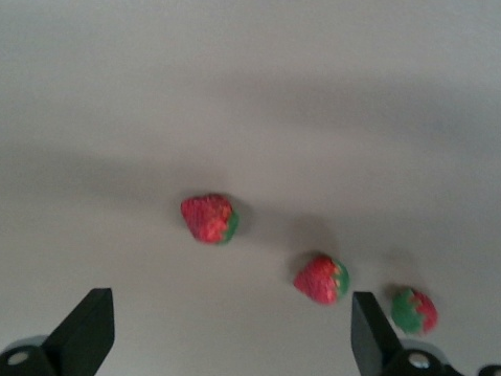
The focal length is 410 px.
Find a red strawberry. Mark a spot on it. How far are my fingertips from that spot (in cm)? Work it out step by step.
Where the fingertips would meet: at (236, 298), depth ≈ 16.4 cm
Red strawberry: at (210, 217), depth ≈ 25.7 cm
Forward = object depth − fingertip depth = 25.7 − 16.4 = 9.3 cm
Right of the fingertips ≈ -2.2 cm
Down from the fingertips ≈ -1.8 cm
Total distance = √(forward² + right² + down²) = √(9.3² + (-2.2)² + (-1.8)²) = 9.7 cm
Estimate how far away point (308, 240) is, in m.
0.29
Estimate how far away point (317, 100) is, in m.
0.26
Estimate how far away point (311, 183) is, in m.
0.27
